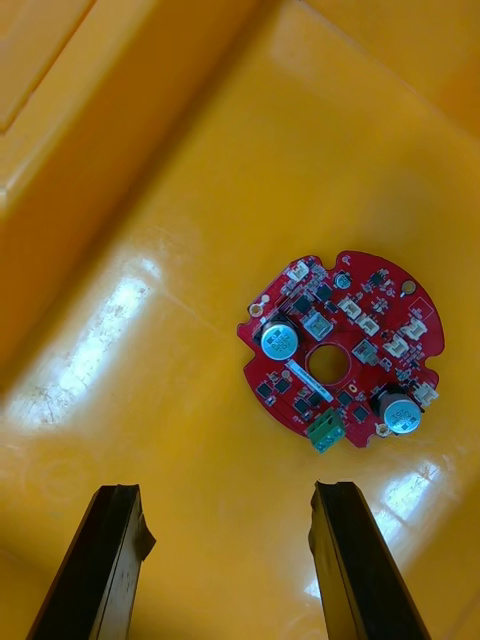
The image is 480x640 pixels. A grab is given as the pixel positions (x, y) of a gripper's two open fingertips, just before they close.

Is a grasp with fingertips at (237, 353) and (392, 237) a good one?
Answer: Yes

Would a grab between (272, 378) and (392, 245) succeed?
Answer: Yes

